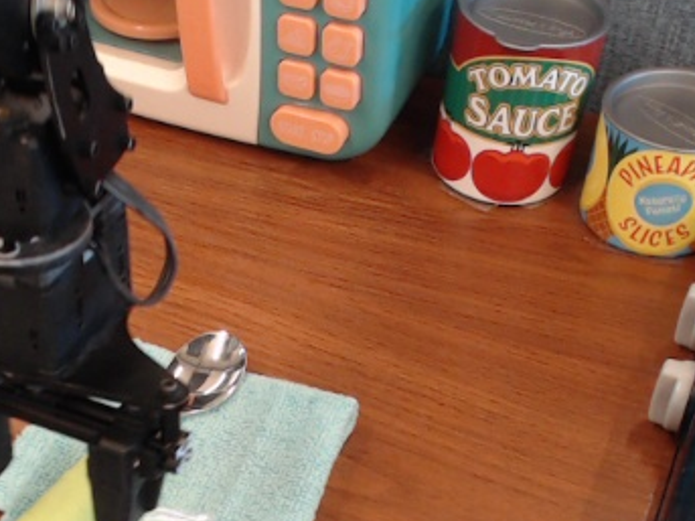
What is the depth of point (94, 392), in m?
0.358
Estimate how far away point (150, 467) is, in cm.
37.9
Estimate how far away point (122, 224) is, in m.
0.368
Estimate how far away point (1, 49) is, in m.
0.282
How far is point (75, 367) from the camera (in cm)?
36.5
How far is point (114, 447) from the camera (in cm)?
36.2
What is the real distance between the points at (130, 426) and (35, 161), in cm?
8.7
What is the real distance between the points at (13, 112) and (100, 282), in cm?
6.4
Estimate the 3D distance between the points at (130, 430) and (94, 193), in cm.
7.2
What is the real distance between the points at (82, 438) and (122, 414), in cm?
2.2
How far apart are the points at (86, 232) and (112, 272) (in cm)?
3.3
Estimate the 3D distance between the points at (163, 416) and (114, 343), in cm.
3.0
